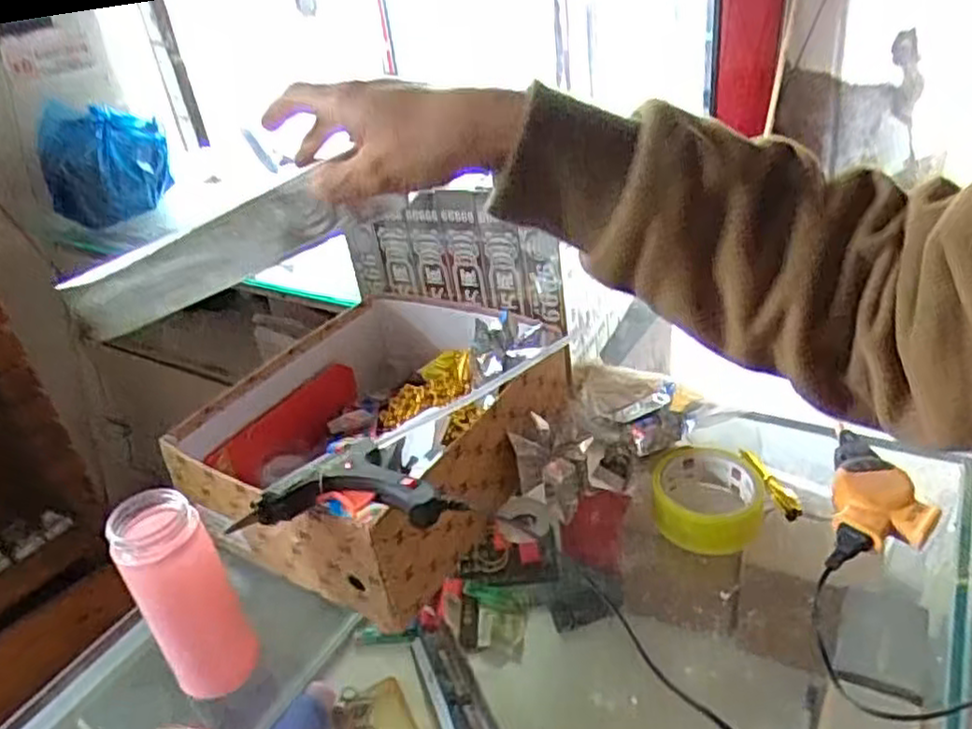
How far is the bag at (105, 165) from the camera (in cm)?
148.2
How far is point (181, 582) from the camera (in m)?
0.502
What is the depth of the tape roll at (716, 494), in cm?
64.9
